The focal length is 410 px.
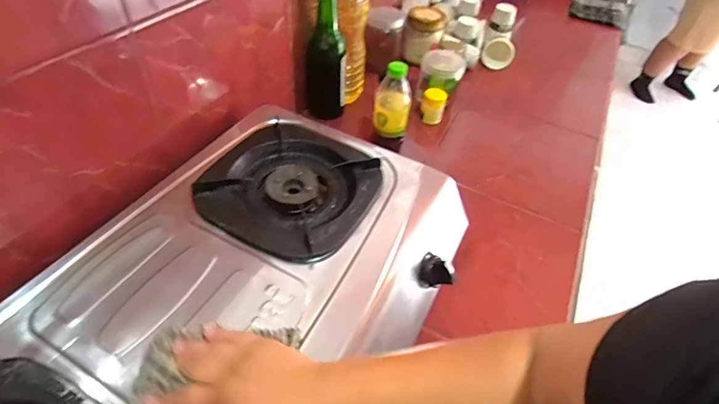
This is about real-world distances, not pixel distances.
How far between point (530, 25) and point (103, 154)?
1485mm

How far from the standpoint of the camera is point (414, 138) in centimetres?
92.9

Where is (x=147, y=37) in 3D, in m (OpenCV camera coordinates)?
(-0.251, -0.195, 0.484)

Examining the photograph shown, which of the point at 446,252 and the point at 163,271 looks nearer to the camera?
the point at 163,271

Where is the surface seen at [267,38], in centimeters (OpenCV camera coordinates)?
(-15.8, -28.1, 70.4)

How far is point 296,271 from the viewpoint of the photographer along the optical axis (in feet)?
1.537

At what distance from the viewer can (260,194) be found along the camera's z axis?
54.2 centimetres

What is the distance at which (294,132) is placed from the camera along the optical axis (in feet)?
2.053

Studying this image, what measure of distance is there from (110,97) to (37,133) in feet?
0.279

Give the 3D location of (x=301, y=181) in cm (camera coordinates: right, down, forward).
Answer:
(-8.1, -2.8, 57.9)

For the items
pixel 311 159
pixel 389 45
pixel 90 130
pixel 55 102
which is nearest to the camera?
pixel 55 102

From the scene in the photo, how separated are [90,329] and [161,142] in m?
0.268

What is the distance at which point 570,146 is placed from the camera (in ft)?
3.023

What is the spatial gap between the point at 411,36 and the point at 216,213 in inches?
29.35

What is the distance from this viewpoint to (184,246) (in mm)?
482

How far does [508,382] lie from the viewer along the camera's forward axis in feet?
1.004

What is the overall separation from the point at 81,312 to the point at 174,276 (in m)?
0.091

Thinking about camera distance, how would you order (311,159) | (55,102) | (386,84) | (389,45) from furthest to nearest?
(389,45)
(386,84)
(311,159)
(55,102)

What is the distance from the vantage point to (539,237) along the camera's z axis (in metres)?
0.698

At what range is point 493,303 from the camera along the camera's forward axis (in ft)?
1.989

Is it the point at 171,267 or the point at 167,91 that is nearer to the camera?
the point at 171,267

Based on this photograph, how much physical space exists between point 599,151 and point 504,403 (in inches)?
28.57

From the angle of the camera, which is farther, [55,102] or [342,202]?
[342,202]
